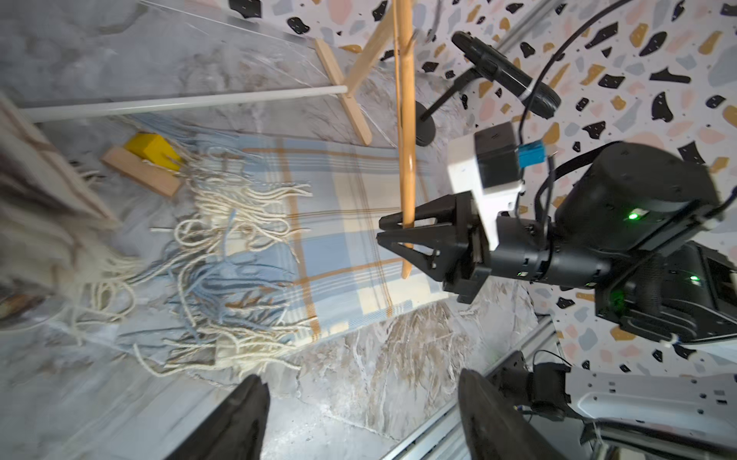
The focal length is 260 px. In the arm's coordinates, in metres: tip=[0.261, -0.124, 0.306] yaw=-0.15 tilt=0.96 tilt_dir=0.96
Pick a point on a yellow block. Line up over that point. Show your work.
Yellow block: pixel (151, 149)
Spot straight below the gripper: (245, 355)
Offset right in the picture ~ -0.136 m
Offset up in the picture ~ 0.217 m
Picture right, in the arm's axes = (cos(yaw), sin(yaw)) = (cos(-0.15), sin(-0.15)) = (0.989, -0.149)
Picture up, in the arm's axes = (-sin(yaw), cos(yaw)) = (0.149, 0.989)
Move = offset right * picture right + offset up * picture up = -0.136 * (0.989, -0.149) + 0.217 * (0.149, 0.989) = (-0.102, 0.235) m
Target = tip + move = (0.261, -0.124) + (-0.102, 0.235) = (0.159, 0.111) m
Distance to move = sqrt((-0.102)**2 + 0.235**2) = 0.256 m
Lined up already (within 0.02 m)? 0.256 >= 0.02, so no
